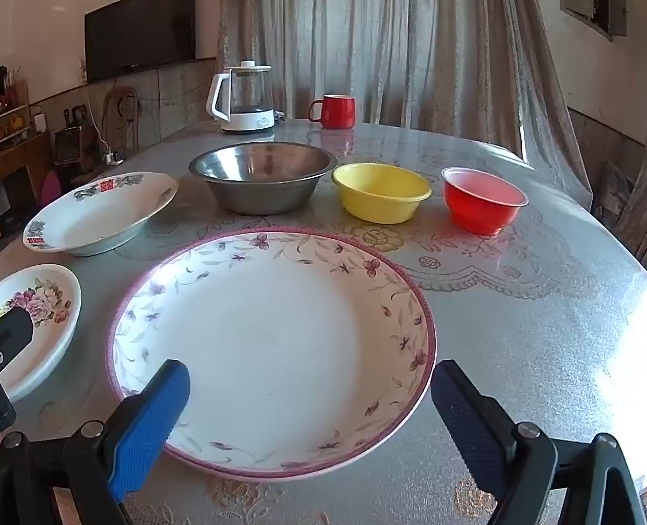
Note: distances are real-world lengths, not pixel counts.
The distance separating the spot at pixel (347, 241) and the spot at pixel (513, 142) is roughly 1758 millimetres.
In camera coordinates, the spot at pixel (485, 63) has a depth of 1394 millimetres.
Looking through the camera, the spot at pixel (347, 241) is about 261 millimetres away.
